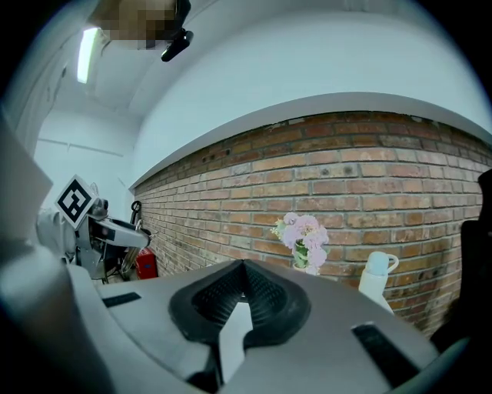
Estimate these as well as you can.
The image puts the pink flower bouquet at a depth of 25.7 centimeters.
